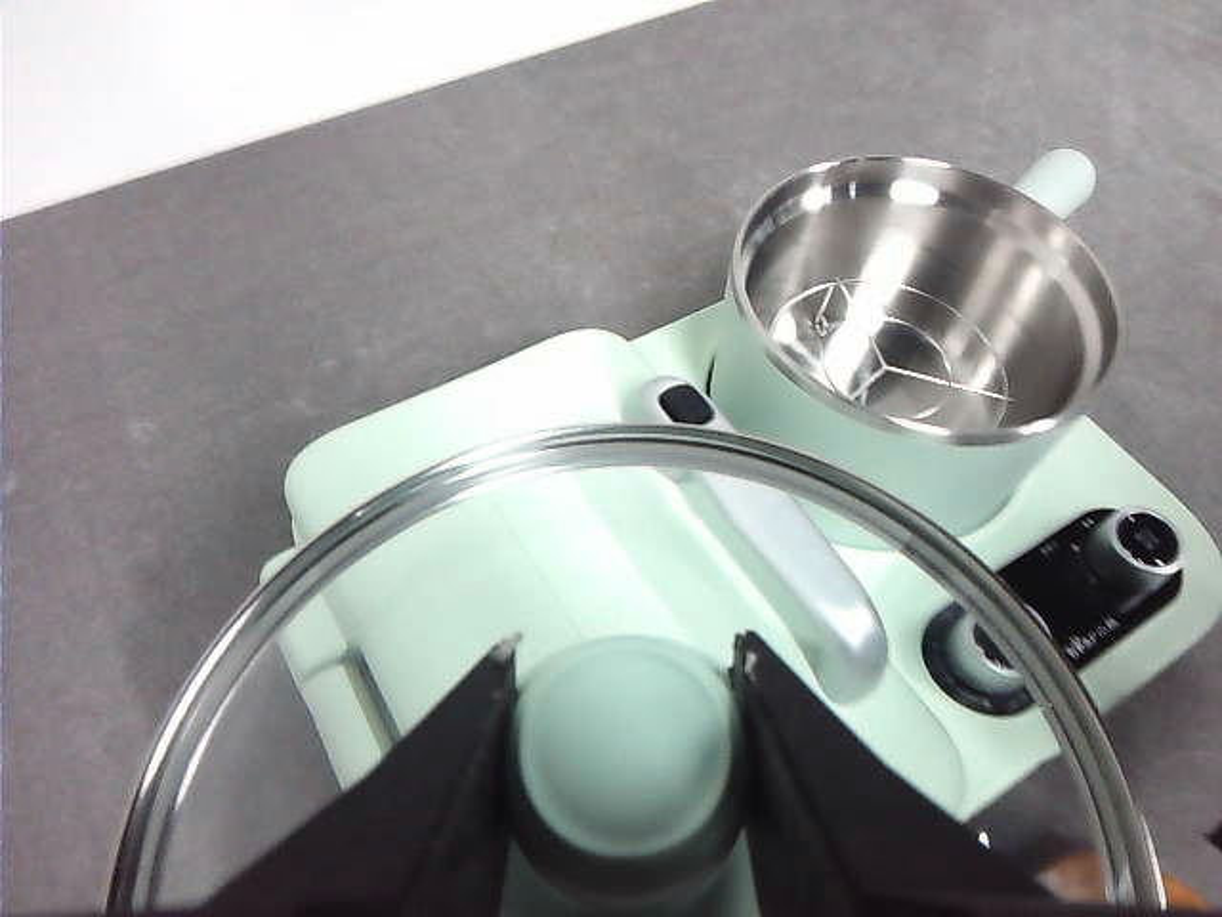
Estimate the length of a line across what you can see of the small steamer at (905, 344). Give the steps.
Physical size ≈ 16.1 cm
Opposite edges: (719, 351), (1118, 338)
Size in pixels = √((1118 - 719)² + (351 - 338)²) = 399 px
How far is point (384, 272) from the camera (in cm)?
52.8
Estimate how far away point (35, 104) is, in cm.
50.0
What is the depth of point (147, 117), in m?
0.54
